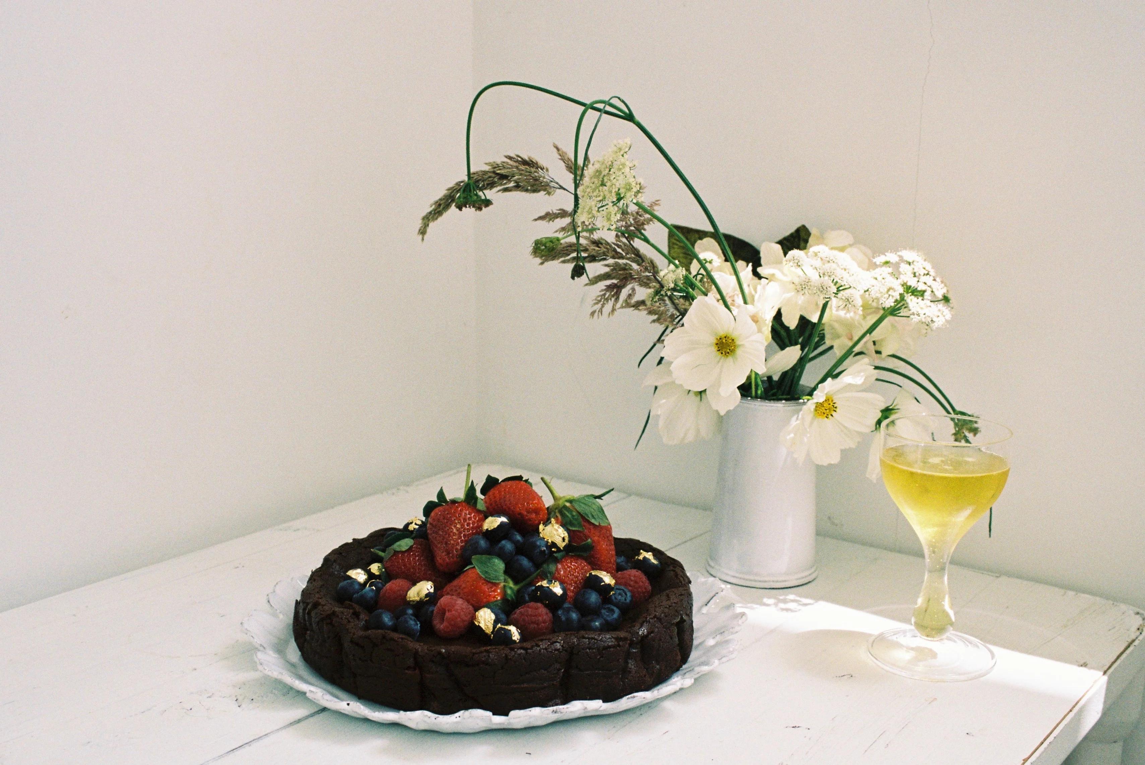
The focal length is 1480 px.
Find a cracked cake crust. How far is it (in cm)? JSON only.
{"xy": [483, 662], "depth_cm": 80.8}
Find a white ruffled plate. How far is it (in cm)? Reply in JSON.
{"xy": [329, 694], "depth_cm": 83.7}
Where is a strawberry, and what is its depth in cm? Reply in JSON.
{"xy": [452, 533], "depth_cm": 88.3}
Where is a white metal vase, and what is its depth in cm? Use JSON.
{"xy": [763, 502], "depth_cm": 101.1}
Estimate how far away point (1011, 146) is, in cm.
100.6
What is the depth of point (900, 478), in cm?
88.3
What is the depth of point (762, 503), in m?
1.012
